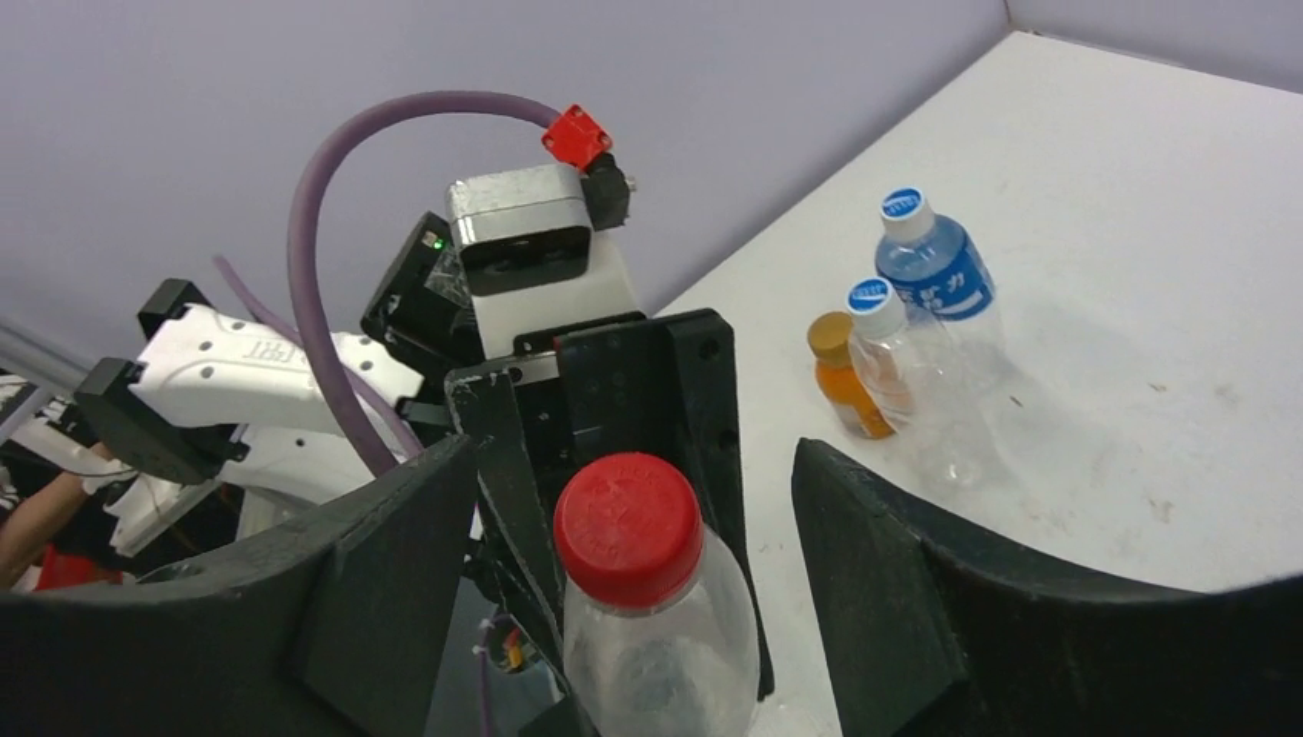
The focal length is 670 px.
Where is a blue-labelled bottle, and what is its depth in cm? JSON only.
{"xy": [930, 260], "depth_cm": 44.7}
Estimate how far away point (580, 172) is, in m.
0.22
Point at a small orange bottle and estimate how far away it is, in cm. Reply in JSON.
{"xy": [830, 330], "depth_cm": 52.6}
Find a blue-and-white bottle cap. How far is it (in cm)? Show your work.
Position in the image: (907, 211)
Endpoints: (893, 191), (917, 239)
Apparent span = sqrt((917 - 893)^2 + (239 - 191)^2) = 54 px
Physical span ≈ 3.5 cm
Depth = focal length * physical span / apparent span = 670 * 3.5 / 54 = 43.4 cm
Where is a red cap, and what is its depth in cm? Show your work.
Position in the image: (626, 522)
Endpoints: (628, 453), (628, 607)
Apparent span = 607 - 453 = 154 px
Physical span ≈ 3.3 cm
Depth = focal length * physical span / apparent span = 670 * 3.3 / 154 = 14.4 cm
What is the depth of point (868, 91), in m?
0.80
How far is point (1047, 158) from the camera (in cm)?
66.1
